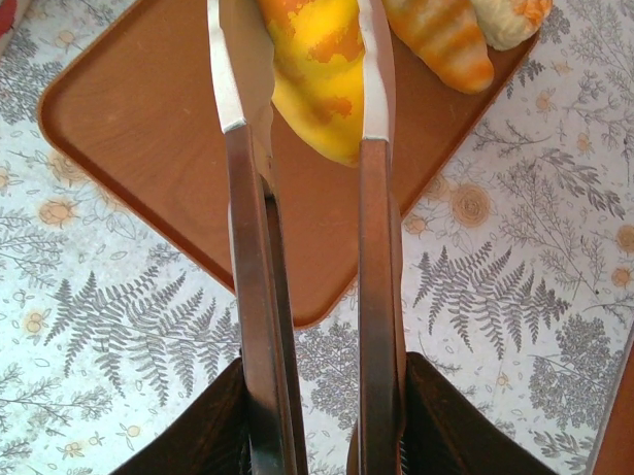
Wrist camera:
The camera is separated from the striped roll at pixel <440, 30> by 33.0 cm.
Along the camera's viewing axis, the pale pastry at pixel <507, 11> is 33.6 cm out.
Ranking the spot at <172, 26> and the yellow-orange croissant at pixel <317, 71> by depth, the farther comes out as the spot at <172, 26>.
